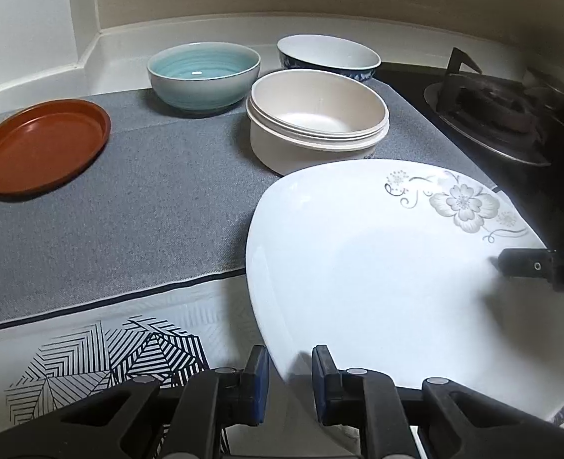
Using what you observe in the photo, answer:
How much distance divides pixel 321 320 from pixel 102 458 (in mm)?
144

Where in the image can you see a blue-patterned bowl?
[329, 57]

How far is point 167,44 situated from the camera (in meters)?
0.511

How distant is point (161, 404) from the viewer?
0.086 m

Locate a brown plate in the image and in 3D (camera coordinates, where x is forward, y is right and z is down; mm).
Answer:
(40,150), at (314, -239, -84)

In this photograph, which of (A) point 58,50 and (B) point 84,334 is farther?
(A) point 58,50

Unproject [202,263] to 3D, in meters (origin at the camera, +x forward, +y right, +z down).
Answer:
(0.243, -0.052, 0.022)

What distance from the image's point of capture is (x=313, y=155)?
0.285 meters

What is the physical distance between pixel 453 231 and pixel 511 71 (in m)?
0.696

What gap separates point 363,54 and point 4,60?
17.15 inches

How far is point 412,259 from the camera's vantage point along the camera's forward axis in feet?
0.759

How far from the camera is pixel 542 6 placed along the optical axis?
597mm

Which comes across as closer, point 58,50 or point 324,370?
point 324,370

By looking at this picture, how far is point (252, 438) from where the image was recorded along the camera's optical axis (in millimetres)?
161

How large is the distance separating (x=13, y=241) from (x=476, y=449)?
0.308 metres

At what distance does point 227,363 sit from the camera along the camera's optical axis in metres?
0.193

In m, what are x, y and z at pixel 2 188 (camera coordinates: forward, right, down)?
(0.272, -0.253, -0.044)

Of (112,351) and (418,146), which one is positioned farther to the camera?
(418,146)

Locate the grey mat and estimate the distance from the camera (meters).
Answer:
(102, 229), 0.256 meters

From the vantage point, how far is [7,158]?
0.988ft

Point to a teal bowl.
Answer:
(202, 75)
